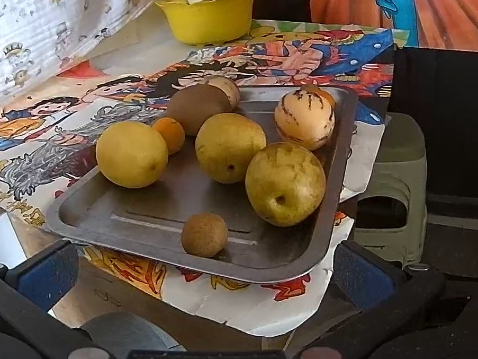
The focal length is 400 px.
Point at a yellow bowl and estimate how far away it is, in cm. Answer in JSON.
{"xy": [217, 20], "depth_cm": 73.8}
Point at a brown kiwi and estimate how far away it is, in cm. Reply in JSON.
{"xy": [194, 104], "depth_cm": 38.3}
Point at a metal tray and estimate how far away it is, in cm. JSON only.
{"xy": [135, 221], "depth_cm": 28.3}
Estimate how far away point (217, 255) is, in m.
0.238
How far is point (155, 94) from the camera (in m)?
0.546
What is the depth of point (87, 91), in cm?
62.0
